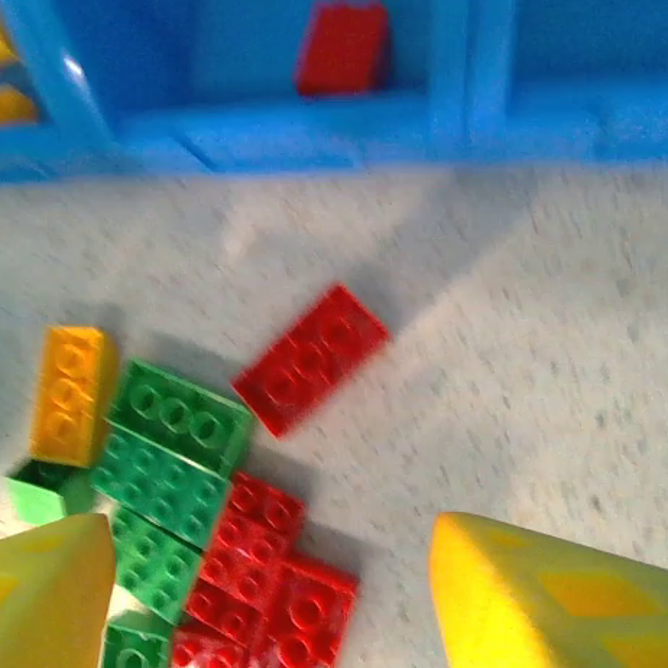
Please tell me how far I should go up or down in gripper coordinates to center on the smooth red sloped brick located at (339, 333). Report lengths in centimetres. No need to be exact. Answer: The up/down offset of the smooth red sloped brick located at (339, 333) from the tool axis, in the end effector's frame, is 3 cm down.
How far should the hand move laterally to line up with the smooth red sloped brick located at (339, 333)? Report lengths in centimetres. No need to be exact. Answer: For the smooth red sloped brick located at (339, 333): 3 cm to the right.
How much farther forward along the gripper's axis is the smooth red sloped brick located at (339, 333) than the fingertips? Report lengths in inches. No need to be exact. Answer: Around 6 in forward.
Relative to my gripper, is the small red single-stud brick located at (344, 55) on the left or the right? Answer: right
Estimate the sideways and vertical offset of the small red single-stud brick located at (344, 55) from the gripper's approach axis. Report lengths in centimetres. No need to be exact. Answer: The sideways and vertical offset from the gripper's axis to the small red single-stud brick located at (344, 55) is 3 cm to the right and 7 cm up.
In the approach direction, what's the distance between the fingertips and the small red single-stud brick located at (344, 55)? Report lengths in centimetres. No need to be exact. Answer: I'd say 19 cm.
